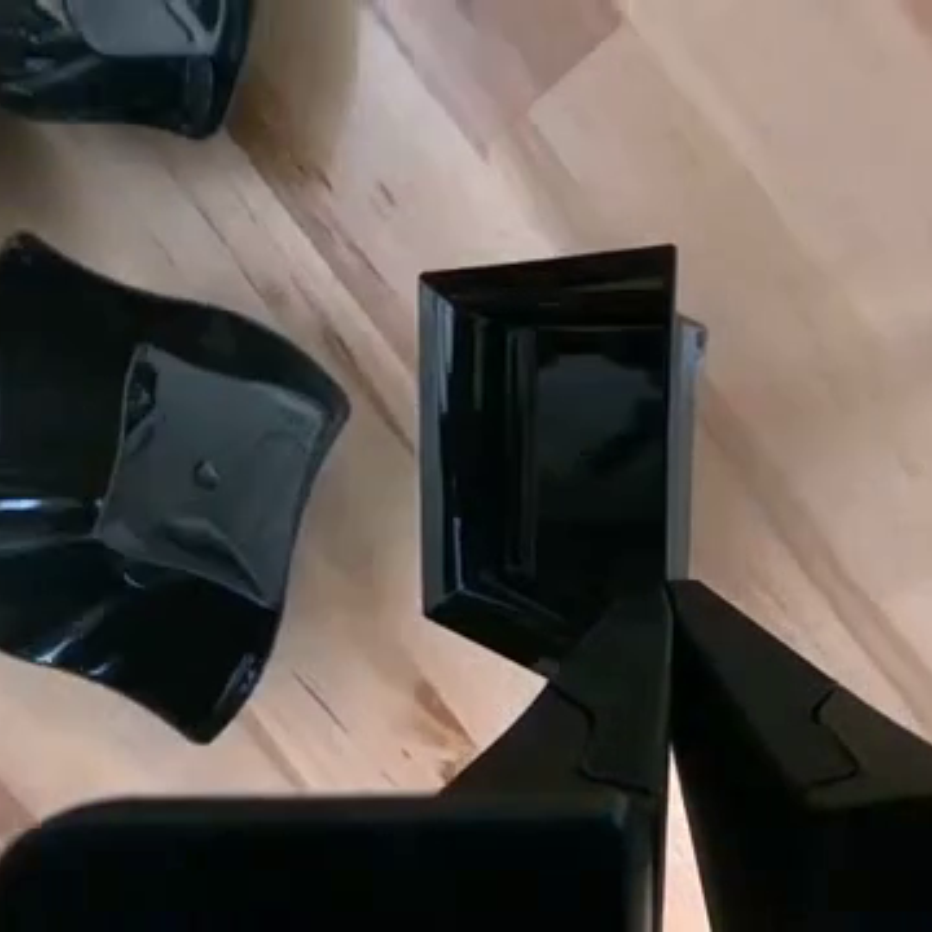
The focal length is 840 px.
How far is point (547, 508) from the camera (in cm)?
13.7
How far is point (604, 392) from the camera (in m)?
0.132
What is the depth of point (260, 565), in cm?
19.7
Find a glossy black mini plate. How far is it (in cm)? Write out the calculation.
Location: (146, 418)
Opposite edges: (49, 667), (188, 304)
Size in the image = √((188 − 49)² + (667 − 304)²) = 389 px
Physical size ≈ 8.4 cm
Distance from the camera = focal length × physical size ÷ size in the image = 840 × 8.4 ÷ 389 = 18.1 cm
